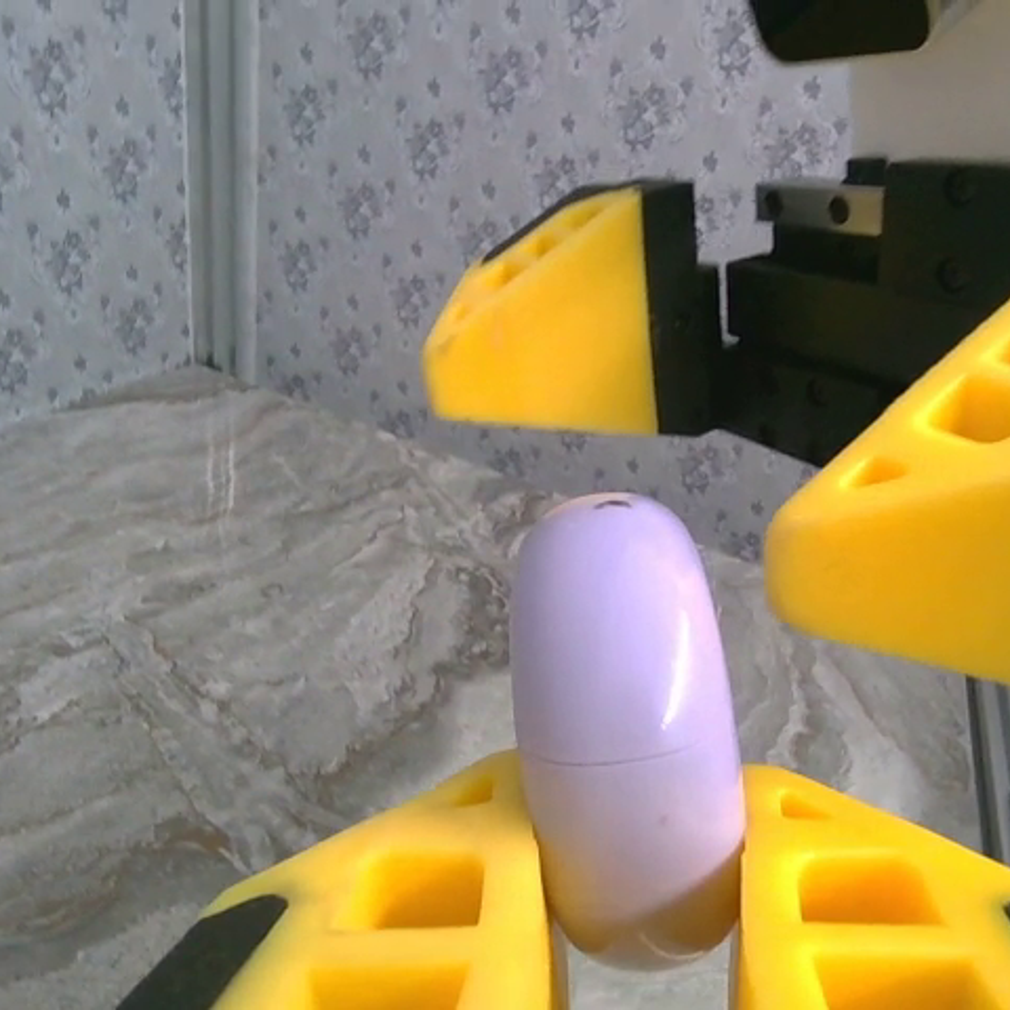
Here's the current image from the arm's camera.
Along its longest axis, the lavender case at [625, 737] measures 1.7 inches.
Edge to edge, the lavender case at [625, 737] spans 0.8 inches.
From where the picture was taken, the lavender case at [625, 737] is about 2.7 inches away.
